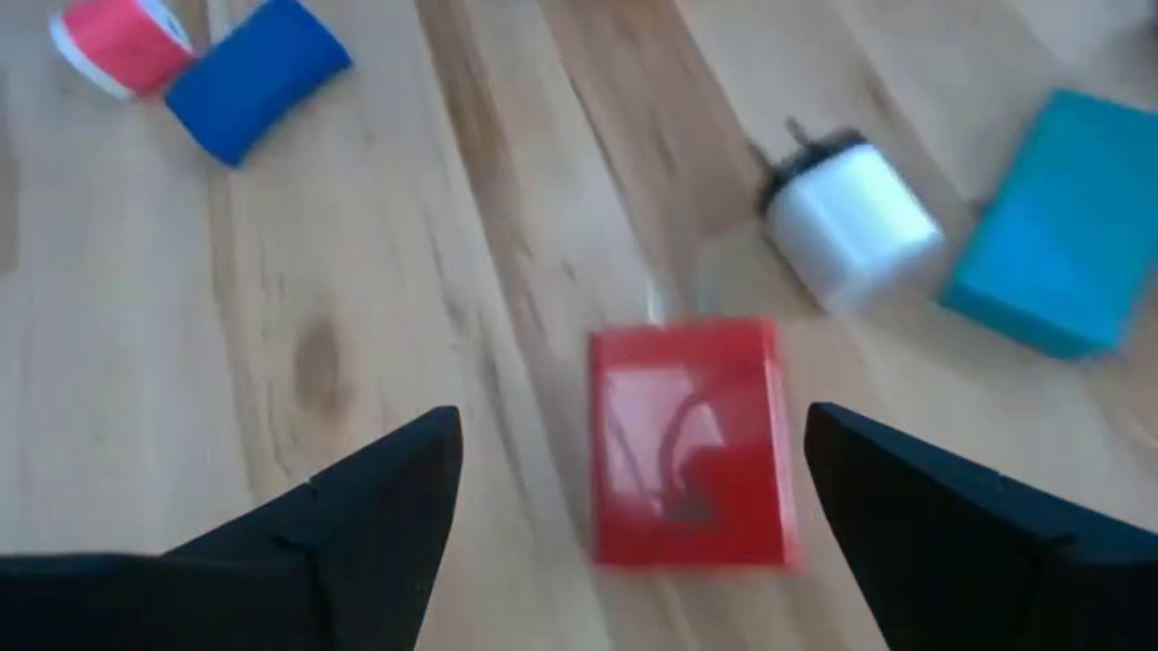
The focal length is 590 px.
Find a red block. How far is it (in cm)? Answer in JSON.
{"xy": [690, 440], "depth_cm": 13.3}
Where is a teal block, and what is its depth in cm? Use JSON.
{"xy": [1063, 221], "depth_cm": 14.1}
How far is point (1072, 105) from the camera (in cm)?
14.9
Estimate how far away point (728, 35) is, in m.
0.195
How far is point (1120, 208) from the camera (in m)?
0.139
